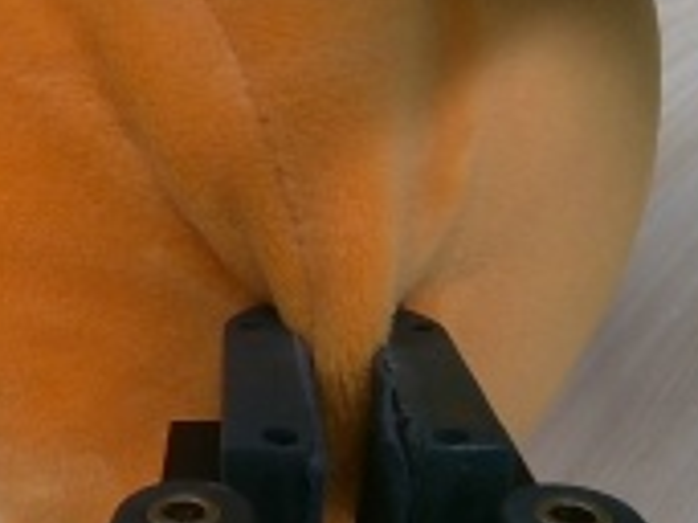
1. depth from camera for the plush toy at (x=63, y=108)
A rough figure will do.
9 centimeters.
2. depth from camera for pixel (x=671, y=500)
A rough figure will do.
15 centimeters.
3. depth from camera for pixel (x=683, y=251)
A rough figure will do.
20 centimeters.
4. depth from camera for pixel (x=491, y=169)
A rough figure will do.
11 centimeters.
